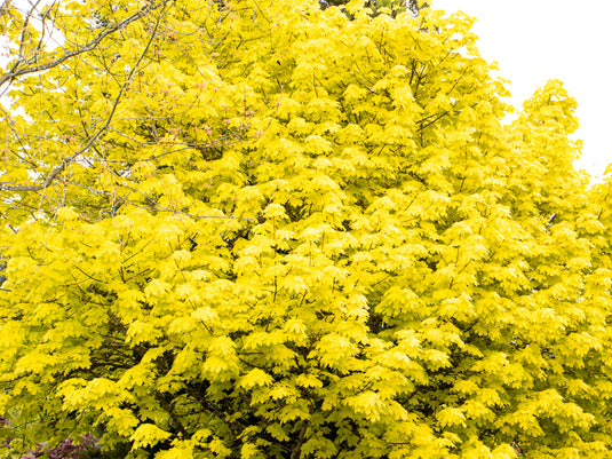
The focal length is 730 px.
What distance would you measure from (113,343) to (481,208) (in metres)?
4.62

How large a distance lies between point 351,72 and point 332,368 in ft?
13.6

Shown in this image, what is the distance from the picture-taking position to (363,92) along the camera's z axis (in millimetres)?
9274

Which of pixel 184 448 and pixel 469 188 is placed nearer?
pixel 184 448

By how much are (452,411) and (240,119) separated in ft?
12.5

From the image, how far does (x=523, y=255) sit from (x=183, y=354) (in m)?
4.39

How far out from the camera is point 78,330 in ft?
25.7

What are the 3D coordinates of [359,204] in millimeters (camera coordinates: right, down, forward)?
(718, -335, 9790)

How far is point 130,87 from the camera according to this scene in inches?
309

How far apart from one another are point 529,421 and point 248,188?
3.96 metres

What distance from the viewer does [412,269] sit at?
784 cm

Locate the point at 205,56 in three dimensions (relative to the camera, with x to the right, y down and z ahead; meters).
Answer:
(-1.37, -2.34, 10.01)

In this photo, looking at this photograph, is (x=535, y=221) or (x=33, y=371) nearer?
(x=33, y=371)

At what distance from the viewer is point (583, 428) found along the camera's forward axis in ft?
29.1

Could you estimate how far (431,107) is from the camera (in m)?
9.30

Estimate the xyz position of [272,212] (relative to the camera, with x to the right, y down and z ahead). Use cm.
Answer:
(-36, -18, 791)

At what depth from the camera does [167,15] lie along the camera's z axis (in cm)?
948

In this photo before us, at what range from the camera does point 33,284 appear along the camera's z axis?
7820 mm

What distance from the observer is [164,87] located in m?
7.57

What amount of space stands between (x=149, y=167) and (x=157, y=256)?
1.01m
